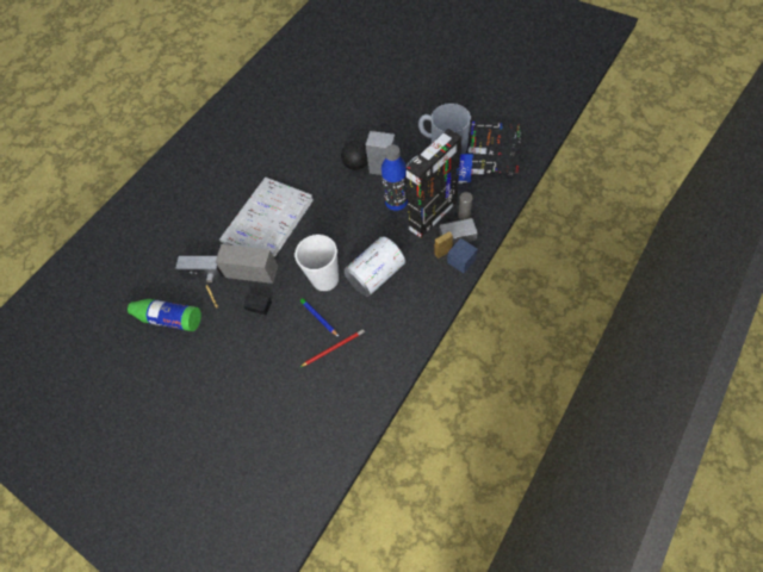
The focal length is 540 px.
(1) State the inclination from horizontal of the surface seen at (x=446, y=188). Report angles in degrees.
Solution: 90
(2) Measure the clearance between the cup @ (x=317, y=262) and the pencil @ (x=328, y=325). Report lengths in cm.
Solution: 3
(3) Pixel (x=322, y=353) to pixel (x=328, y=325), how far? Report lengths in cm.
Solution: 6
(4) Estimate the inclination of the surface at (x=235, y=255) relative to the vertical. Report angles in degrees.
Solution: 90
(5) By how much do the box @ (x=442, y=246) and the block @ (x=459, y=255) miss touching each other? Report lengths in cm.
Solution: 1
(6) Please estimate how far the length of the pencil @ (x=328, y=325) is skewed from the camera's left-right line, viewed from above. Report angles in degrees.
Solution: 46
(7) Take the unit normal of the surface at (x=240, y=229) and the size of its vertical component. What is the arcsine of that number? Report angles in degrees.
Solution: 90
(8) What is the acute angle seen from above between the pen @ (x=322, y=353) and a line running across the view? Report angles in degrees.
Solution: 30
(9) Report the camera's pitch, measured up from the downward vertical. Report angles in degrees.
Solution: 28
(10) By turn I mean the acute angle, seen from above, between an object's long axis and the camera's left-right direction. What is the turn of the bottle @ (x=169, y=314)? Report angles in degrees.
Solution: 12
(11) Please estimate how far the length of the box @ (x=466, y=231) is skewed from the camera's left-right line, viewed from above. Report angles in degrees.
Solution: 11
